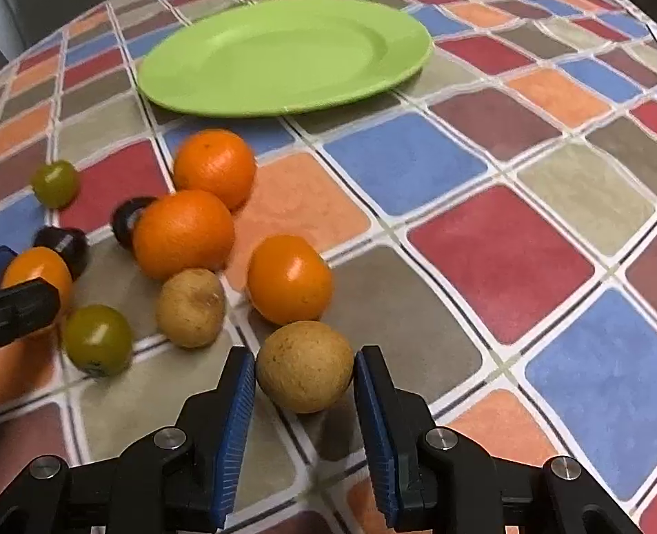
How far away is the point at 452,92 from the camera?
0.259m

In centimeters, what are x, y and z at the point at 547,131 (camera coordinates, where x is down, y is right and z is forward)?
(-8.2, 13.7, 23.0)

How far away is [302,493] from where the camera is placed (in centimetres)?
12.0

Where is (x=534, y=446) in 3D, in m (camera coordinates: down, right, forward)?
(0.061, 0.070, 0.123)

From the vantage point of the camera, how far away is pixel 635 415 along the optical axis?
0.403 ft

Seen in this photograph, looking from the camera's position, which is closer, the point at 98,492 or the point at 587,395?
the point at 98,492

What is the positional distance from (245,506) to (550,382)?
0.369 feet

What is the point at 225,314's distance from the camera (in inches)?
5.94

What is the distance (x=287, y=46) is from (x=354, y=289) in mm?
235

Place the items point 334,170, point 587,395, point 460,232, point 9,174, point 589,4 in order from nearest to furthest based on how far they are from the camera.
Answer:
1. point 587,395
2. point 460,232
3. point 334,170
4. point 9,174
5. point 589,4

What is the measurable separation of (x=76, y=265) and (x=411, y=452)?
16.6cm

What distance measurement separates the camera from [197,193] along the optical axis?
156 millimetres

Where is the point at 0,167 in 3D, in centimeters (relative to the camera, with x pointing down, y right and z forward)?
(-7.2, -25.0, 24.7)

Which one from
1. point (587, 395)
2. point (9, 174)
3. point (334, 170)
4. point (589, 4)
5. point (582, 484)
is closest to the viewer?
point (582, 484)

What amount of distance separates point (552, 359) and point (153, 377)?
0.490ft

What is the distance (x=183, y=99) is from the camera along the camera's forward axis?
0.785 feet

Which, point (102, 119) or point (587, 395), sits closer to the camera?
point (587, 395)

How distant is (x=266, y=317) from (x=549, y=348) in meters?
0.107

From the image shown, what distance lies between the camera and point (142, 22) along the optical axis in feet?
1.389

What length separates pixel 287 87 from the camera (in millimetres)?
262

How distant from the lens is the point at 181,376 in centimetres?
14.6

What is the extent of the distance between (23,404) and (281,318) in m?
0.117
